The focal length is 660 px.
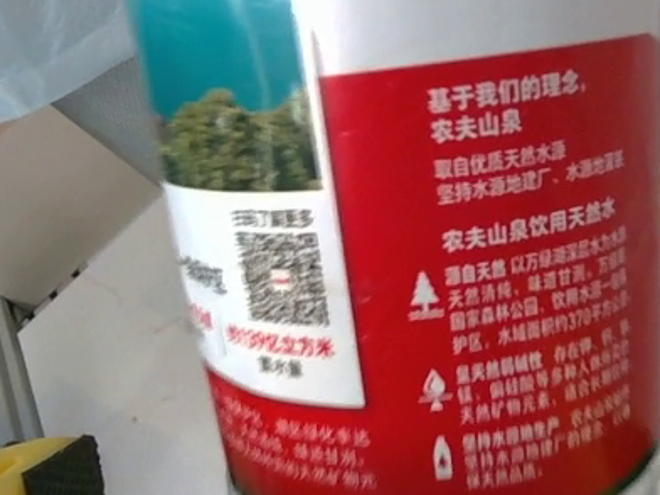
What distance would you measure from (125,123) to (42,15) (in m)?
0.10

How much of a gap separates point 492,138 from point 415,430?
0.107ft

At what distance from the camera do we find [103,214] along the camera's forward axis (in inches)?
27.89

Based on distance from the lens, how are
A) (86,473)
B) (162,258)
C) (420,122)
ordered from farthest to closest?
(162,258)
(86,473)
(420,122)

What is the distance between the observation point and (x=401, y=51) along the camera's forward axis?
64 mm

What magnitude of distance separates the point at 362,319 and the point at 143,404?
44.8cm

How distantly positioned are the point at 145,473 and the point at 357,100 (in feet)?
1.42

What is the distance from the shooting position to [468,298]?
0.07 metres

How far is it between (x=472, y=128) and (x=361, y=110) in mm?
11

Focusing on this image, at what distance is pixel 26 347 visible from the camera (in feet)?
2.02

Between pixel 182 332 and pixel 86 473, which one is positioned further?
pixel 182 332

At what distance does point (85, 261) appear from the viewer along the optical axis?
2.358ft

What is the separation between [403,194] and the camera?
6.7 centimetres

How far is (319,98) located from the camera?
0.218 ft

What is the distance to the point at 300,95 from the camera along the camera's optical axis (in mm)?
67

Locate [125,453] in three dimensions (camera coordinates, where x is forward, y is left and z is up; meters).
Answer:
(0.466, 0.140, -0.141)

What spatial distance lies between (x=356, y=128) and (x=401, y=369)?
26 millimetres

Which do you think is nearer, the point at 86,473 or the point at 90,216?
the point at 86,473

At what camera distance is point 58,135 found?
65.1 cm

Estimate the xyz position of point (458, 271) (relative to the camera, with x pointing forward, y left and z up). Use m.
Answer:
(0.069, -0.014, -0.003)

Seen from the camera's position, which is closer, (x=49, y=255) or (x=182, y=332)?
(x=182, y=332)

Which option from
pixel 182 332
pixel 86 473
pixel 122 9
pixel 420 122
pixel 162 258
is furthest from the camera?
pixel 162 258

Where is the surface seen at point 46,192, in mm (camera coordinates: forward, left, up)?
(669, 277, 54)
